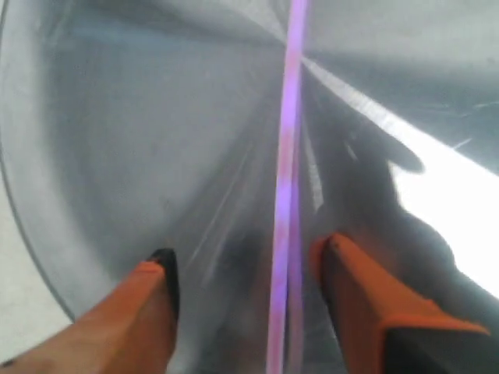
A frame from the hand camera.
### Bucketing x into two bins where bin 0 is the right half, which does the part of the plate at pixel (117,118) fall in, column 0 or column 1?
Column 1

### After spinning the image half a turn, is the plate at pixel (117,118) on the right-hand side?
Yes

